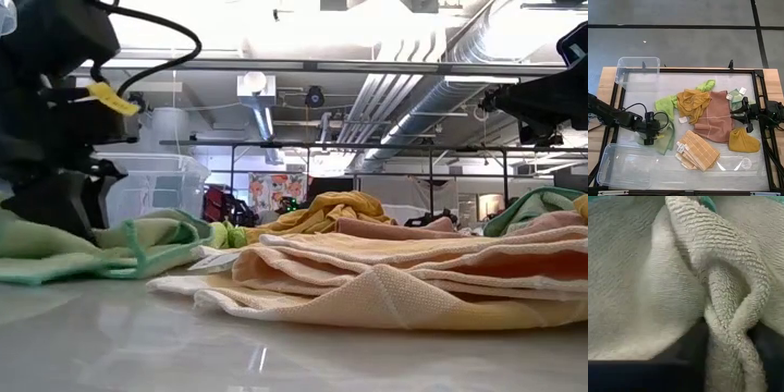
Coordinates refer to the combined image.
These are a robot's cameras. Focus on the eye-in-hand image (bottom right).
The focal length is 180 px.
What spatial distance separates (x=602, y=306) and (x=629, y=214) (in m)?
0.063

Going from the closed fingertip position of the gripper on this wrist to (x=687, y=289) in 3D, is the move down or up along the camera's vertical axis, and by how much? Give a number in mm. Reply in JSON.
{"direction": "up", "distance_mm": 23}

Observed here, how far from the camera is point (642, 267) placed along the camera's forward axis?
0.120 metres

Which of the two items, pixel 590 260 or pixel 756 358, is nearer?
pixel 756 358

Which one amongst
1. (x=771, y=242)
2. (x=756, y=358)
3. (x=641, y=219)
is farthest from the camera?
(x=641, y=219)

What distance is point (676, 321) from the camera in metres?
0.108

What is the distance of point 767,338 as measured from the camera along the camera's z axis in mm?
71

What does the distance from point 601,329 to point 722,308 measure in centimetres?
7.7

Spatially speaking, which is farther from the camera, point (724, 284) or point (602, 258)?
point (602, 258)

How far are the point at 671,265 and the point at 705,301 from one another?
0.098ft

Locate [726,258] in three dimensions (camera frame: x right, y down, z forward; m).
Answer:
(0.023, -0.020, 0.099)

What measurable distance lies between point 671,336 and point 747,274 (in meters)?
0.057

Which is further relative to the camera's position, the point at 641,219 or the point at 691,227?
the point at 641,219

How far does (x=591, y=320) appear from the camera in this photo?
0.394 feet

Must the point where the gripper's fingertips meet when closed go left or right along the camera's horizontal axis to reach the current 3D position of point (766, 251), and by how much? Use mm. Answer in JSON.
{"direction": "right", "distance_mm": 22}

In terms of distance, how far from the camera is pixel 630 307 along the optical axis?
120mm

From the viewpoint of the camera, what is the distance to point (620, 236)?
126mm

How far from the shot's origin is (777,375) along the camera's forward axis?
0.060 m

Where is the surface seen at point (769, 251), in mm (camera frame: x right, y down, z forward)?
(50, -26, 101)

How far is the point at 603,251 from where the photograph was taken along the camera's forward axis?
0.125m

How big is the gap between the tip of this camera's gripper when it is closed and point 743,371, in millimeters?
26

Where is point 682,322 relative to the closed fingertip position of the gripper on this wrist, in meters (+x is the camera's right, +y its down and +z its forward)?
(-0.029, -0.003, 0.000)

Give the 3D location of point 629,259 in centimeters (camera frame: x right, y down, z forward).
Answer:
(-3.7, -2.3, 12.4)

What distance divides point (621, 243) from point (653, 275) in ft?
0.111

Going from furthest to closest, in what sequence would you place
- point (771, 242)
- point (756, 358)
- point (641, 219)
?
point (641, 219) → point (771, 242) → point (756, 358)

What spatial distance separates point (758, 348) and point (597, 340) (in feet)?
0.317

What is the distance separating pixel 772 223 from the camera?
9.9cm
